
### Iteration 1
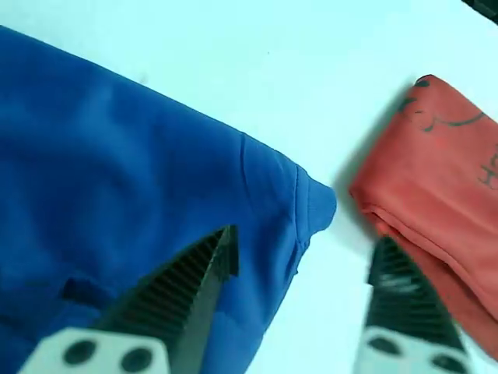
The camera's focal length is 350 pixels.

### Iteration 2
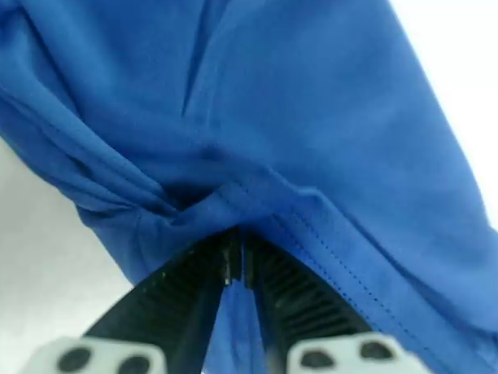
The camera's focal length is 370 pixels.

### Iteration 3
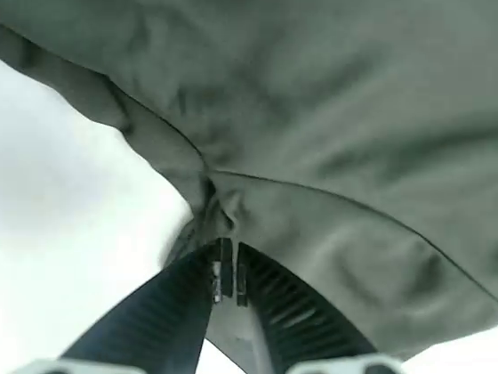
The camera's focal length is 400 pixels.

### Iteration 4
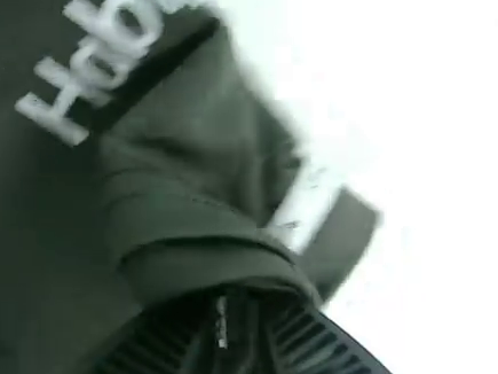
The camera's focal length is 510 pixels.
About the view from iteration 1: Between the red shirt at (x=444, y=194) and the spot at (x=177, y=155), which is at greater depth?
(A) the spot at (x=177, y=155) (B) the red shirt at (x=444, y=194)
(B)
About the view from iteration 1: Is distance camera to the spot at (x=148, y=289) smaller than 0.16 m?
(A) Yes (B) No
(A)
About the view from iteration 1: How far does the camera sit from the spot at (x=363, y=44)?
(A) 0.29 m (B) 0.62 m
(A)
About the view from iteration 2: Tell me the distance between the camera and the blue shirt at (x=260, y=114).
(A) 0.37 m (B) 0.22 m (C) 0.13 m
(C)
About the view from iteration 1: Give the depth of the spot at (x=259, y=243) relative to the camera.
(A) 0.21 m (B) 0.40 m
(A)
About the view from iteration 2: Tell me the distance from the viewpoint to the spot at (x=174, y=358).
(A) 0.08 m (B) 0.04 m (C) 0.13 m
(A)
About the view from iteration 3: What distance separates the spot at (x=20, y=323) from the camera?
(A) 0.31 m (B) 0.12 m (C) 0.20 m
(C)
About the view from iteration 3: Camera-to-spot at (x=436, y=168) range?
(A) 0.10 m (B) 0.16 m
(B)
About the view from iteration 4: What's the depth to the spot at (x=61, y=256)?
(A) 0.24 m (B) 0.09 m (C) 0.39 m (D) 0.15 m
(D)
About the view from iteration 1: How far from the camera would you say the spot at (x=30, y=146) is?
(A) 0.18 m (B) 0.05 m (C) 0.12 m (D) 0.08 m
(A)
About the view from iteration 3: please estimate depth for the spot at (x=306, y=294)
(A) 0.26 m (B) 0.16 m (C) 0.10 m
(C)
